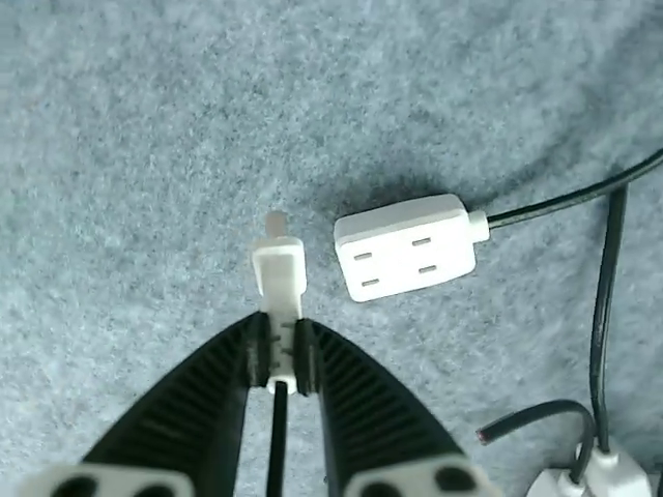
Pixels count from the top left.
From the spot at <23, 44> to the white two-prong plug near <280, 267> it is 0.123 m.
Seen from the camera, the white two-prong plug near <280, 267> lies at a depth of 0.130 m.
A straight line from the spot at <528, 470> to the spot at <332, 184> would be 0.240 m long.
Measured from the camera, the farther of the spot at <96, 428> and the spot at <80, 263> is the spot at <96, 428>.
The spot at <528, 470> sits 0.306 m from the camera.
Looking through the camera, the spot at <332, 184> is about 0.200 m away.
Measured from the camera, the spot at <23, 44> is 0.162 m away.
